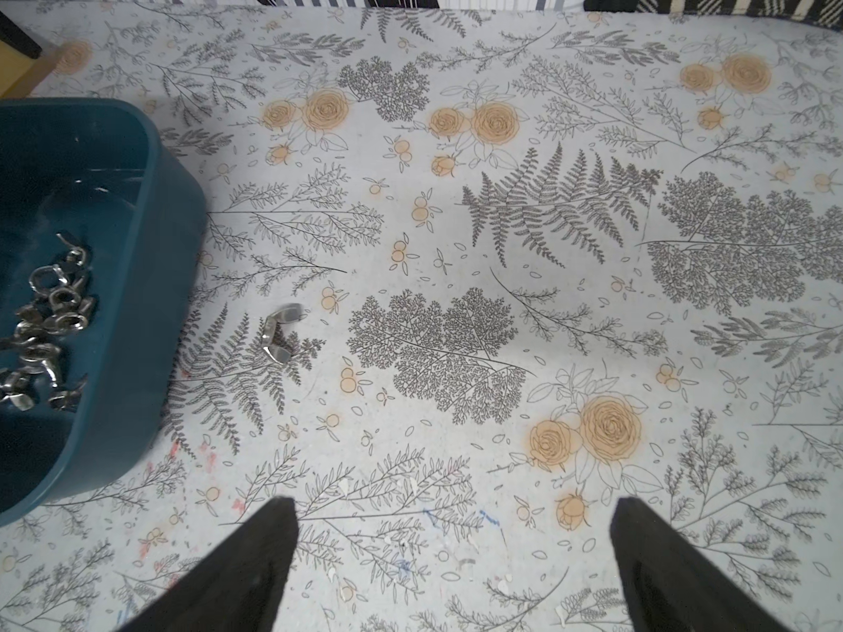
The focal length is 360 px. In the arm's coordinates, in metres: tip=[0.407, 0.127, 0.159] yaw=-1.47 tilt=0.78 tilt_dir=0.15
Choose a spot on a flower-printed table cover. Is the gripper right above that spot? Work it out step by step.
Flower-printed table cover: at (611, 235)
Going straight down, the gripper lands at: (465, 473)
Offset right in the picture ≈ 0.109 m
Offset up in the picture ≈ 0.157 m
Picture right, in the arm's axes = (cos(yaw), sin(yaw)) = (cos(-1.47), sin(-1.47)) = (0.101, -0.995)
Picture up, in the arm's axes = (-sin(yaw), cos(yaw)) = (0.995, 0.101)
Move = offset right · picture right + offset up · picture up = 0.109 · (0.101, -0.995) + 0.157 · (0.995, 0.101) = (0.167, -0.093) m
Target = tip + move = (0.407, 0.127) + (0.167, -0.093) = (0.574, 0.034) m
Length of the move = √(0.167² + (-0.093)²) = 0.191 m
Lined up (within 0.02 m)? 0.191 ≥ 0.02, so no
